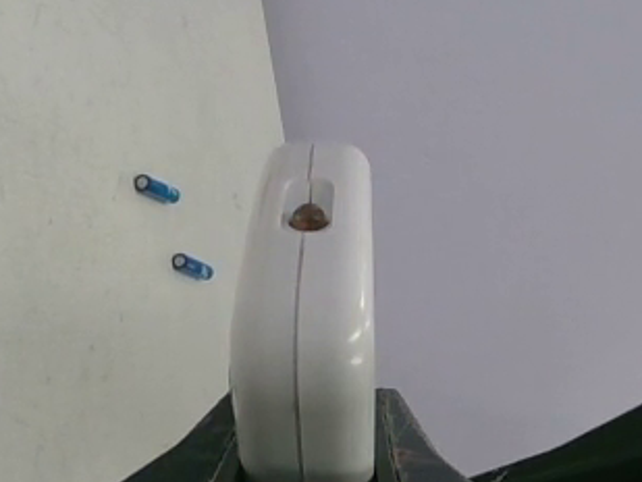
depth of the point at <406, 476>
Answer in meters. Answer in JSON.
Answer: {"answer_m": 0.095}
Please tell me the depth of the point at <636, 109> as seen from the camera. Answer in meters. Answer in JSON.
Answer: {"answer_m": 0.787}
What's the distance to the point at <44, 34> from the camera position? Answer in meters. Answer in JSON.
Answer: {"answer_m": 0.426}
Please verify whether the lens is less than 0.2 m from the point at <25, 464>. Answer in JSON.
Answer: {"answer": false}
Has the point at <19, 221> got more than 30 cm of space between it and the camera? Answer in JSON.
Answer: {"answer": true}
